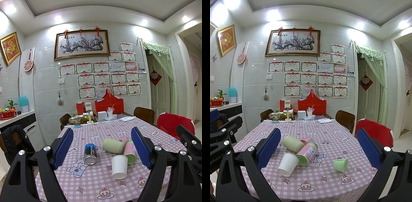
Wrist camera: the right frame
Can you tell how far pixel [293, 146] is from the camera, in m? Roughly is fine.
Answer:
0.46
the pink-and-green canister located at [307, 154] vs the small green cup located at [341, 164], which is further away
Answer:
pink-and-green canister
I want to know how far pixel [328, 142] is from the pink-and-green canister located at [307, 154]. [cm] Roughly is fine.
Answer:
26
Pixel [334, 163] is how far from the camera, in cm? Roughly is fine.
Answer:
32
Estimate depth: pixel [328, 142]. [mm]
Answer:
590
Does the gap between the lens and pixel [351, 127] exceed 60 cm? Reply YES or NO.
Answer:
YES.
